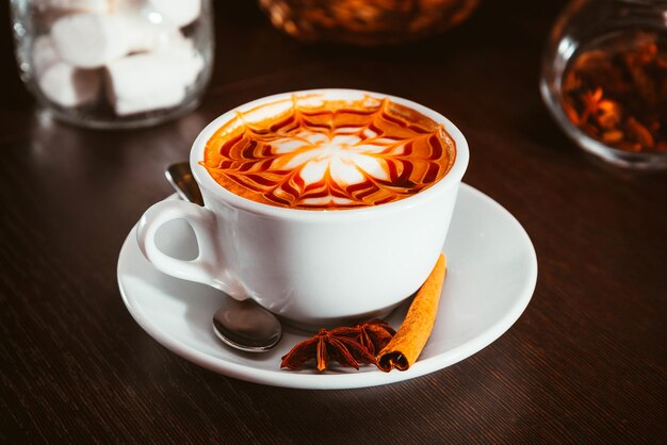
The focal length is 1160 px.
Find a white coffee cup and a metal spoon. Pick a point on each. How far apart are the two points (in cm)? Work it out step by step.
White coffee cup: pixel (310, 240), depth ≈ 39.5 cm
Metal spoon: pixel (232, 313), depth ≈ 43.0 cm
Offset in the image plane ≈ 4.0 cm
Depth offset = 43.0 - 39.5 = 3.5 cm
Total distance = √(offset in the image plane² + depth offset²) = √(4.0² + 3.5²) = 5.3 cm
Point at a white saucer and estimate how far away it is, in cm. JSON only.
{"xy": [451, 341], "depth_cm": 40.6}
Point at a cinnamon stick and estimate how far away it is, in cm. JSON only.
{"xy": [415, 324], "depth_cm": 40.7}
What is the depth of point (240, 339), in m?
0.417
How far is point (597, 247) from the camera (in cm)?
50.2
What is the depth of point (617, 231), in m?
0.516
